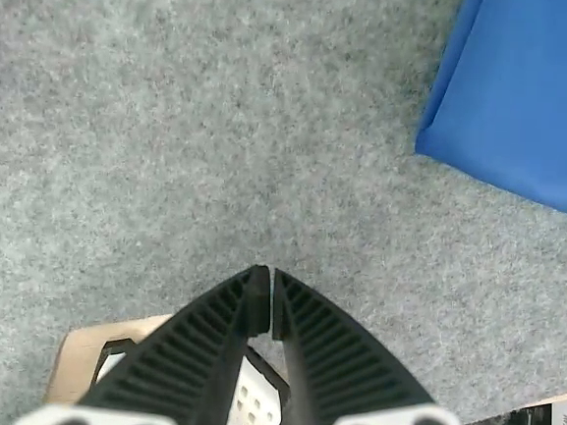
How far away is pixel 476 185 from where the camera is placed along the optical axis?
0.736 ft

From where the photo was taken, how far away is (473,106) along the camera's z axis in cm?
18.4

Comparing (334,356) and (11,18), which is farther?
(11,18)

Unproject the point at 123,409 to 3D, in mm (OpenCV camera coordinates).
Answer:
(-28, 34, 78)

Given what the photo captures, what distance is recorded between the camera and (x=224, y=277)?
23.7cm

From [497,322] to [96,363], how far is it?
224 mm

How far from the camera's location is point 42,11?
19.6 cm

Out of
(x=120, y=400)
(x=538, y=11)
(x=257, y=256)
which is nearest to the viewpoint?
(x=120, y=400)

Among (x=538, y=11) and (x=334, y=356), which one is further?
(x=538, y=11)

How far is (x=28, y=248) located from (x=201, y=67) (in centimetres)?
12.8

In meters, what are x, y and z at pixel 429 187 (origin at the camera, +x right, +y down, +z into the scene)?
(0.074, -0.012, 0.224)

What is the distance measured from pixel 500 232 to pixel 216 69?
0.17 metres

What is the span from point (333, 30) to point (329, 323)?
0.14m

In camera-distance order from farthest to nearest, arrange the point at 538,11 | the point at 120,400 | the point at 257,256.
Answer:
1. the point at 257,256
2. the point at 538,11
3. the point at 120,400

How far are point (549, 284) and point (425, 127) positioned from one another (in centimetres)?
11.8

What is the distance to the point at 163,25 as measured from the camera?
0.655ft

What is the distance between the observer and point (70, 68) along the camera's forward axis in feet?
0.67

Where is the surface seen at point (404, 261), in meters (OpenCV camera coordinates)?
(0.064, 0.026, 0.236)

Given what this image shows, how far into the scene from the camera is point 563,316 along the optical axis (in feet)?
0.82

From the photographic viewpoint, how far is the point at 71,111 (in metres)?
0.21

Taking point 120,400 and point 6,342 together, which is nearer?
point 120,400

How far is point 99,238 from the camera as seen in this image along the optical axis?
0.23m

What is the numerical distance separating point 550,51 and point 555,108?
0.02 meters
